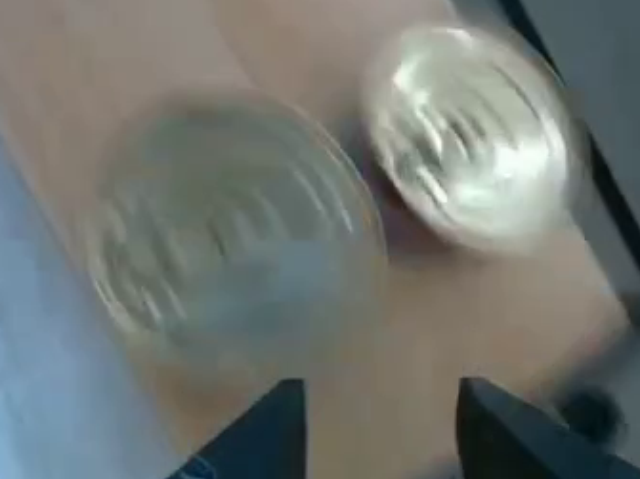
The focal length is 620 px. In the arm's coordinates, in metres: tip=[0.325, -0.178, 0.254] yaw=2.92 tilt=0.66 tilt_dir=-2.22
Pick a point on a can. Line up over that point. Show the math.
Can: at (478, 140)
Where the gripper would land: (217, 441)
Offset right in the picture ≈ 0.066 m
Offset up in the picture ≈ 0.103 m
Picture right, in the arm's axes = (cos(yaw), sin(yaw)) = (cos(2.92), sin(2.92)) = (-0.976, 0.220)
Picture up, in the arm's axes = (-sin(yaw), cos(yaw)) = (-0.220, -0.976)
Move = offset right · picture right + offset up · picture up = 0.066 · (-0.976, 0.220) + 0.103 · (-0.220, -0.976) = (-0.087, -0.086) m
Target = tip + move = (0.325, -0.178) + (-0.087, -0.086) = (0.238, -0.264) m
Length of the move = √((-0.087)² + (-0.086)²) = 0.122 m
Already lined up (within 0.02 m)? 0.122 ≥ 0.02, so no
